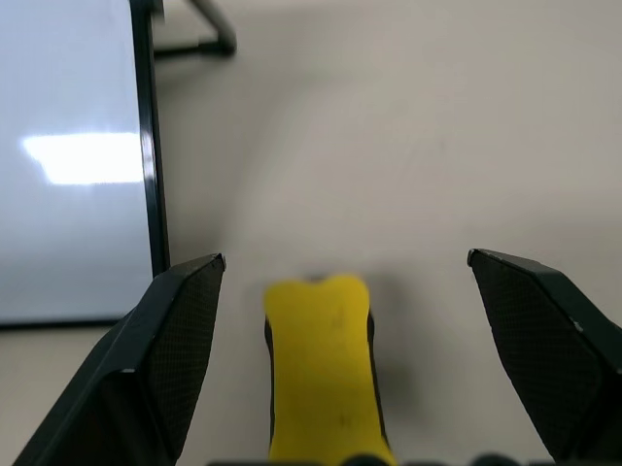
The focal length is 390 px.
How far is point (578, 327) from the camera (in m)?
0.064
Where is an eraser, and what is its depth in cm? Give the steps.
Pixel: (323, 364)
Edges: (271, 373), (374, 370)
Apparent span = √((374 − 271)² + (373 − 370)²) = 103 px
Physical span ≈ 2.9 cm
Distance from the camera = focal length × physical span ÷ apparent span = 390 × 2.9 ÷ 103 = 11.0 cm
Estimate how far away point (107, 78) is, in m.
0.131
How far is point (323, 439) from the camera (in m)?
0.100
